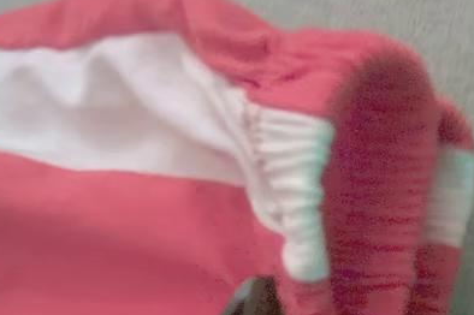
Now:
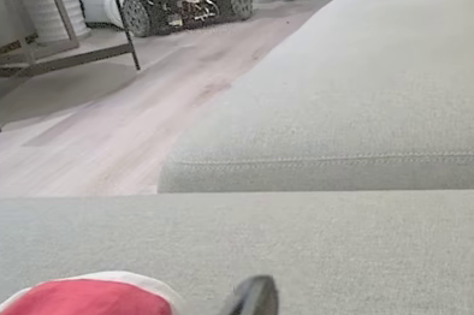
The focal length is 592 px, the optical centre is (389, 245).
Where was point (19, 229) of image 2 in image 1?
out of view
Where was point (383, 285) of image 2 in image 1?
out of view
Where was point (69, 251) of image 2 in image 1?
out of view
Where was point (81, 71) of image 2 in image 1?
out of view
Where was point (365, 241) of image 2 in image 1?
out of view
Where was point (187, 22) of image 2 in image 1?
out of view
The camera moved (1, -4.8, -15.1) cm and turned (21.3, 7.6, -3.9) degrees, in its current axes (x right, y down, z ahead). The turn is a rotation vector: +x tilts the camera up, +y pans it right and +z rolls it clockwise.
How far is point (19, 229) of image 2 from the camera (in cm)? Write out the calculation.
Match in image 1: out of view, so can't triangulate
Depth by eye ≈ 51.9 cm
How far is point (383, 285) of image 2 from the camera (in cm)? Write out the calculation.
Match in image 1: out of view, so can't triangulate
Depth by eye ≈ 37.6 cm
